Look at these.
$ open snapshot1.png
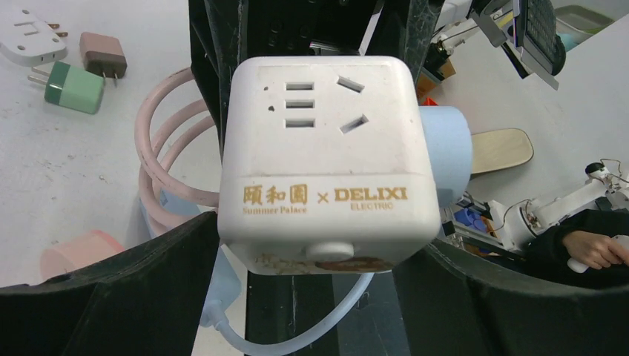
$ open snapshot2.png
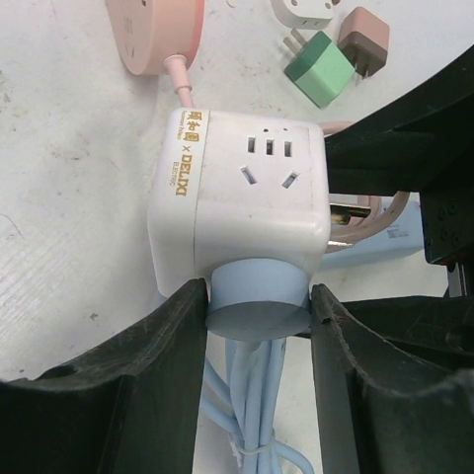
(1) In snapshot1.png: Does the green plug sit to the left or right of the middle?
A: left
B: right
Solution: A
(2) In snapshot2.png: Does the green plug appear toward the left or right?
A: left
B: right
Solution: B
